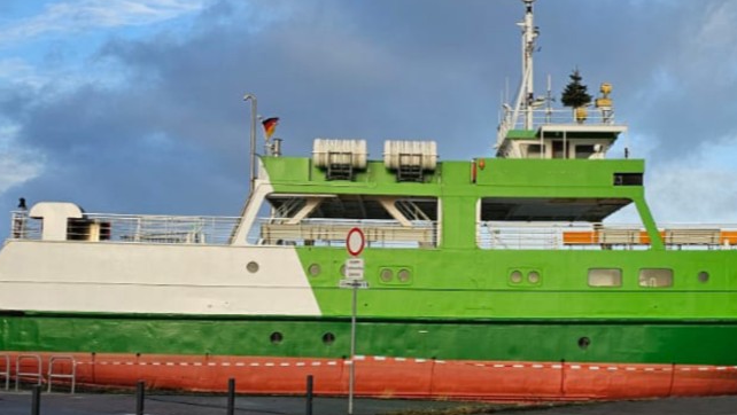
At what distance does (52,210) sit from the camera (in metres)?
25.5

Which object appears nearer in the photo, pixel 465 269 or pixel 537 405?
pixel 537 405

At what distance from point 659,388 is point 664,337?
1.15 m

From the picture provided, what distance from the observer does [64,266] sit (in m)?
24.9

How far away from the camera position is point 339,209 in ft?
88.3

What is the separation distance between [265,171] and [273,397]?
5.78m

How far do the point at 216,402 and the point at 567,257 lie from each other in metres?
8.91

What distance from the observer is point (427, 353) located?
23.8m

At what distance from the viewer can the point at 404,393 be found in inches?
938

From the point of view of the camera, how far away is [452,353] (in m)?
23.7

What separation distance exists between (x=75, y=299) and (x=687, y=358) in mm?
14008

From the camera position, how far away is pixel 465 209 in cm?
2467

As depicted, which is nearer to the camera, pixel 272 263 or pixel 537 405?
pixel 537 405

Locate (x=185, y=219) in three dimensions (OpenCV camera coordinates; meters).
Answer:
(-4.35, 0.29, 25.55)

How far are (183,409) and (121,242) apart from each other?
7.93 m

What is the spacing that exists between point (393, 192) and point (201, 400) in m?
7.23

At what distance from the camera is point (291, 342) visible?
24.1m

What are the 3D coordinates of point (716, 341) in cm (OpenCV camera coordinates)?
(783, 300, 2348)

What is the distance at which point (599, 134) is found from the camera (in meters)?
26.0

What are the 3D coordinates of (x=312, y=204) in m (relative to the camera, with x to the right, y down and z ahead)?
(-1.33, -0.07, 25.67)
